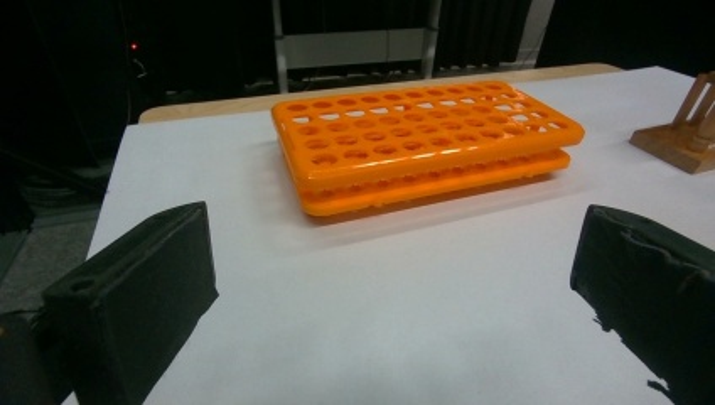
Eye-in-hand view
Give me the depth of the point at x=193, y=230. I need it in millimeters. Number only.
78
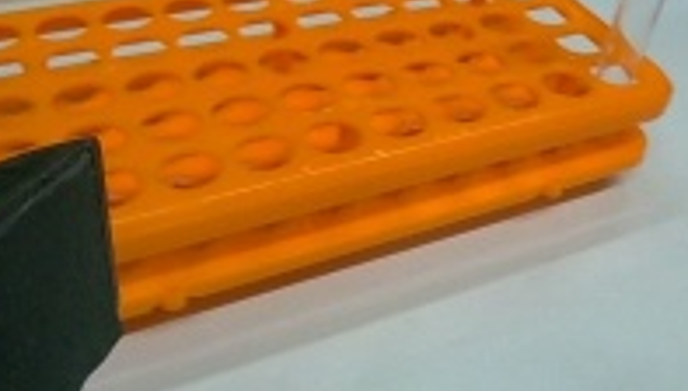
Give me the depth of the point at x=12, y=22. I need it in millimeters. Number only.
276
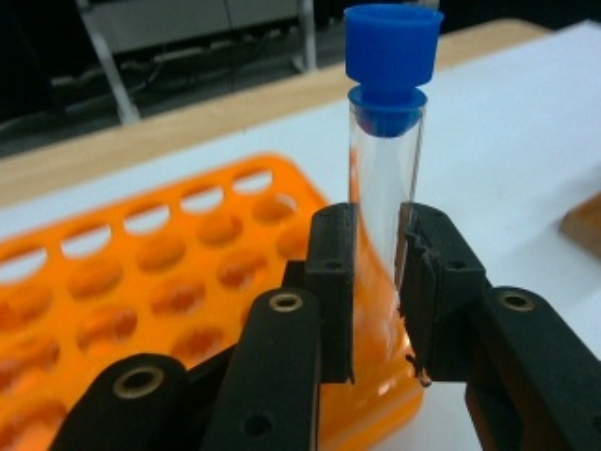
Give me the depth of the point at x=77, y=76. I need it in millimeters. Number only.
1859
